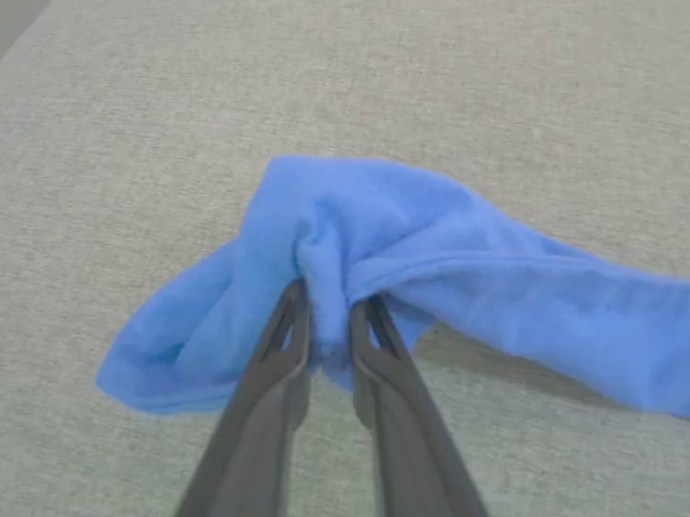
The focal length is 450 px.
The camera sees the grey padded table at (x=464, y=58) at a depth of 9.3 inches.
Between pixel (x=506, y=76) and pixel (x=208, y=3), the object deeper in the scene is pixel (x=208, y=3).
Seen from the camera, pixel (x=112, y=507) lies at a depth of 6.1 inches.
